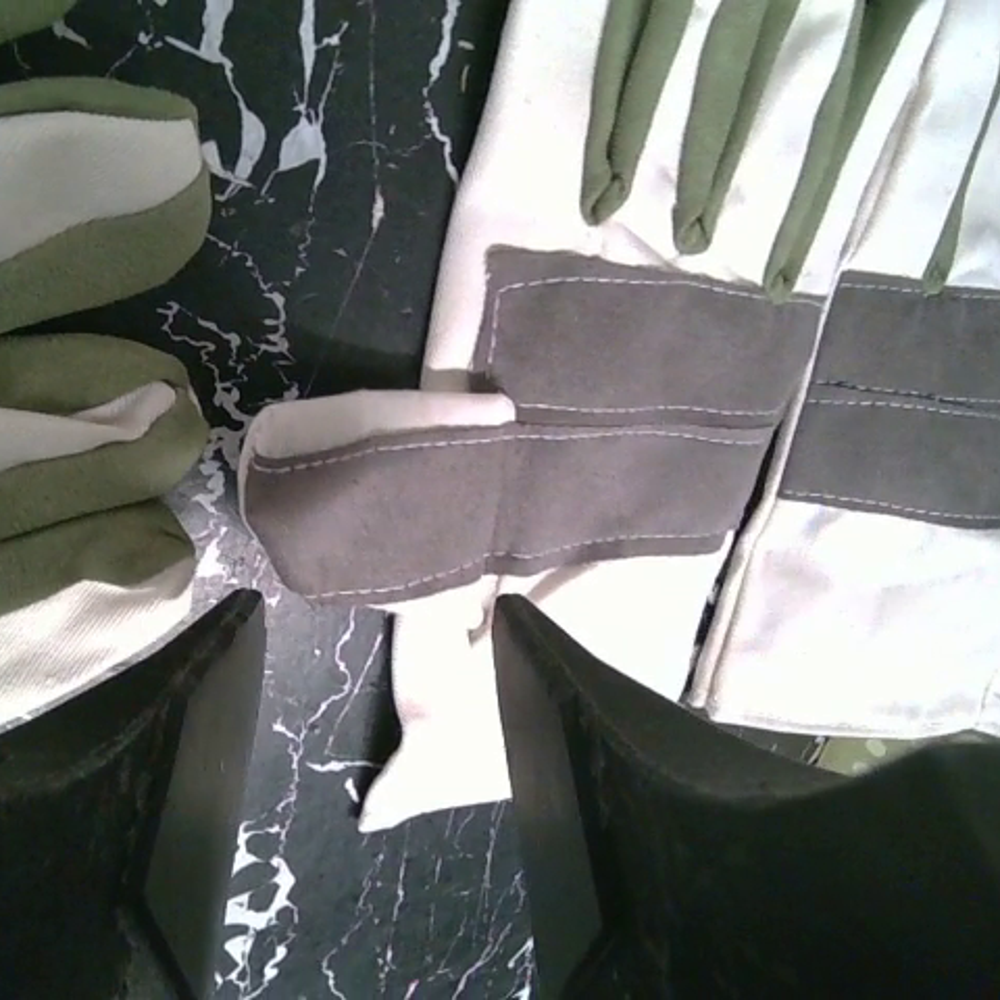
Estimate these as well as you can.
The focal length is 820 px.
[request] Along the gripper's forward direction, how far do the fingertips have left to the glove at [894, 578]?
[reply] 84 millimetres
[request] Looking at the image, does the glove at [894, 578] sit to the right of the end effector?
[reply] Yes
